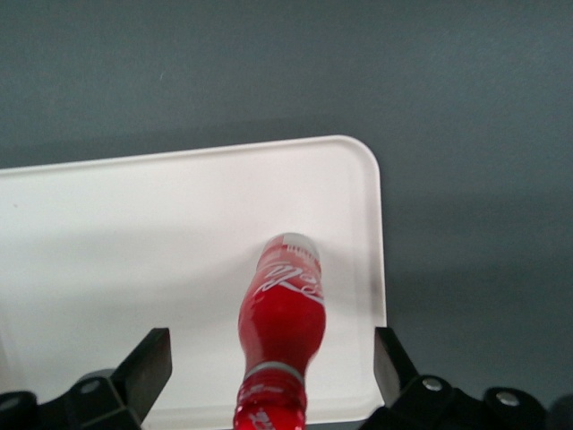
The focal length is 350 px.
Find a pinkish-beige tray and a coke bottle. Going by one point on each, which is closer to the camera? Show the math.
Pinkish-beige tray: at (135, 225), depth ≈ 30.4 cm
Coke bottle: at (282, 332), depth ≈ 16.3 cm
Compare the depths: 16.3 < 30.4
Closer to the camera: coke bottle
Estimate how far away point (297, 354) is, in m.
0.156
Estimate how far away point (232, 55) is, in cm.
27.8
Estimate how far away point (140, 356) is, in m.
0.115
